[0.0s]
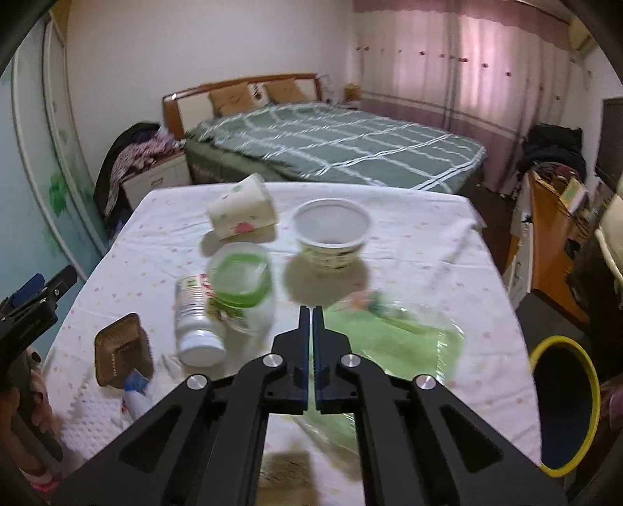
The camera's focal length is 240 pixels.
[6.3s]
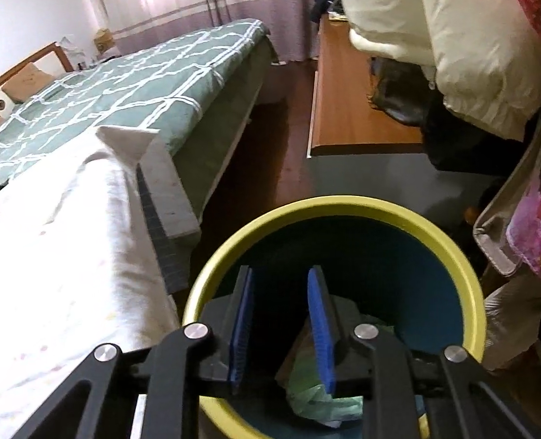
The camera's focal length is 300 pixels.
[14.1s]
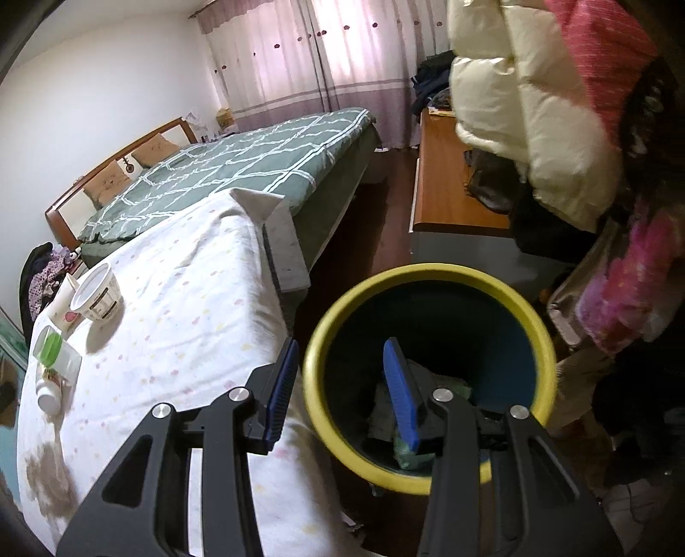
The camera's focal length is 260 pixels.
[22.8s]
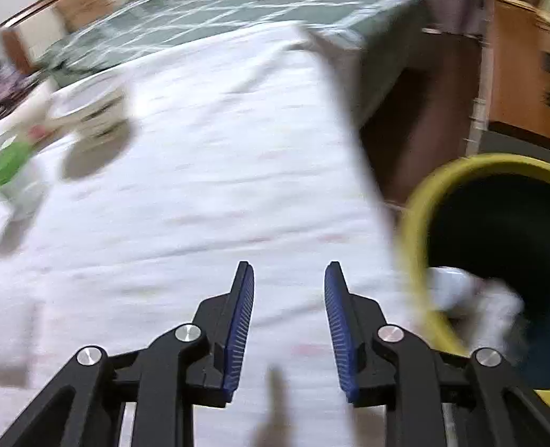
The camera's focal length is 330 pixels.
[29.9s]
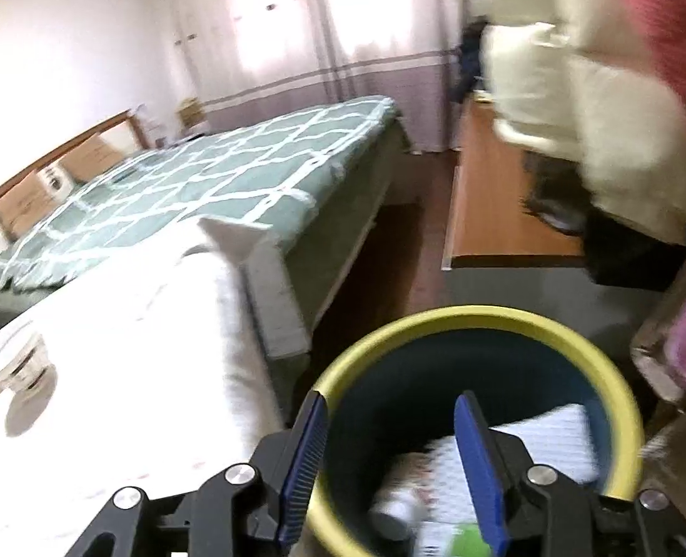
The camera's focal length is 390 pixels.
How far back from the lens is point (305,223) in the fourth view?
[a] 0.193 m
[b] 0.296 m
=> a
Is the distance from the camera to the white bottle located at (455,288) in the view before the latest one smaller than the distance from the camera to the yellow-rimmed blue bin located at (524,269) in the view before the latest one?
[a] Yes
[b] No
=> a
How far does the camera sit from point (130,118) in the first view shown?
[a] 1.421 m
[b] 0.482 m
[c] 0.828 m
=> a
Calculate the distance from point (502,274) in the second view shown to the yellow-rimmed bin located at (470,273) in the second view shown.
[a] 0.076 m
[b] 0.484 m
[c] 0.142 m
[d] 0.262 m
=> a
